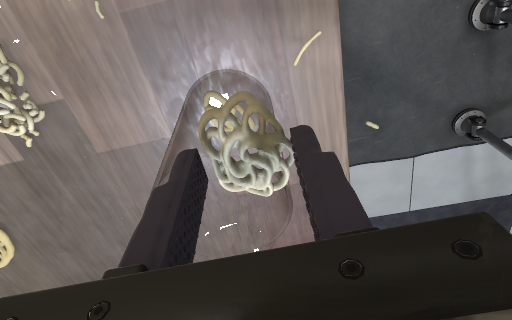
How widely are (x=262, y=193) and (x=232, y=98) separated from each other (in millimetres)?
64

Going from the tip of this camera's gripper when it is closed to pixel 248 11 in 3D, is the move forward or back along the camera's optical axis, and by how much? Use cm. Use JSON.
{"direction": "forward", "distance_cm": 14.2}

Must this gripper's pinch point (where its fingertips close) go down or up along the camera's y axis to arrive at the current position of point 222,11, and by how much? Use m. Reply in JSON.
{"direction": "up", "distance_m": 0.139}

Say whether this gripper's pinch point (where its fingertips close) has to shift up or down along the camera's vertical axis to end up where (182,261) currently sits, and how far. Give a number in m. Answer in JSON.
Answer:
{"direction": "down", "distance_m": 0.036}

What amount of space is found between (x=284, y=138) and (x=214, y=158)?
0.034 m

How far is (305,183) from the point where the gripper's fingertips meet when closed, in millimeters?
52

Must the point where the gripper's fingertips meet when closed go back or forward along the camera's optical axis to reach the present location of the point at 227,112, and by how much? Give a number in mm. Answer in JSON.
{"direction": "back", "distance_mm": 22}

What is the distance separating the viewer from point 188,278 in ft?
0.210

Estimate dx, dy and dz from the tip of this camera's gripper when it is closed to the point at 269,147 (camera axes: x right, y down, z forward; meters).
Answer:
(0.010, -0.003, -0.013)

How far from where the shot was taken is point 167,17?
294 mm

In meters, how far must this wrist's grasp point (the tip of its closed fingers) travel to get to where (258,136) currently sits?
0.016

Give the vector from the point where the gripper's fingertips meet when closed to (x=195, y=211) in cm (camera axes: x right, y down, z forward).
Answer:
(-2.0, 2.4, -2.7)

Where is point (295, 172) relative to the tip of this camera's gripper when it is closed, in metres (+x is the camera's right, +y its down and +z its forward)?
(0.056, 0.019, 0.253)

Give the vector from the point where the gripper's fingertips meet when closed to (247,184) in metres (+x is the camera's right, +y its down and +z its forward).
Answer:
(0.000, 0.015, 0.001)

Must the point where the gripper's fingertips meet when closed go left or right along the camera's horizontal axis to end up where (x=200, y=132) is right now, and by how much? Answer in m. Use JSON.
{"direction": "left", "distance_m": 0.020}

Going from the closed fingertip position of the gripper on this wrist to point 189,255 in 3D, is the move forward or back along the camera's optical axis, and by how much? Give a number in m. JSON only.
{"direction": "back", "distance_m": 0.044}

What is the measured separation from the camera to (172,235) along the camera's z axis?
9.9 cm

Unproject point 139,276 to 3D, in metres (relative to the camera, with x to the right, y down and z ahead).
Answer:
(-0.026, 0.026, 0.067)

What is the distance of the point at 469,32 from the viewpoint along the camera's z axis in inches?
33.36

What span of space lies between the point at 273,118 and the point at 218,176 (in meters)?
0.042
